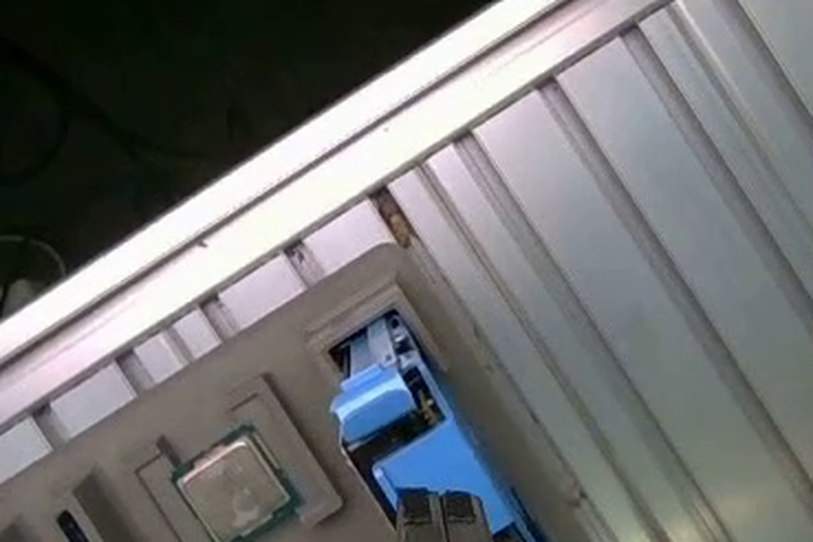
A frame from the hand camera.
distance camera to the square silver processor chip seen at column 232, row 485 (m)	0.325
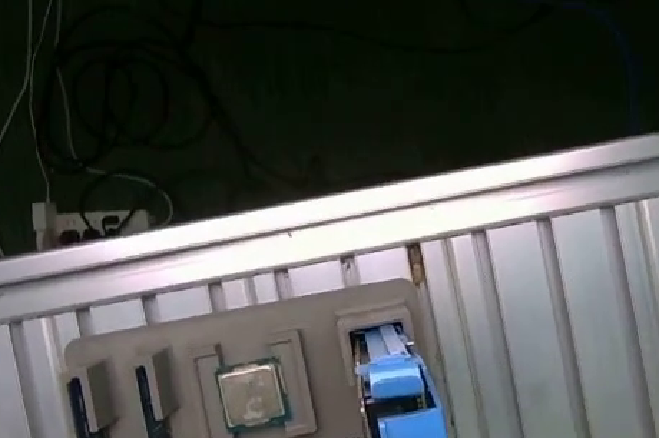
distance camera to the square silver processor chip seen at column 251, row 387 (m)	0.315
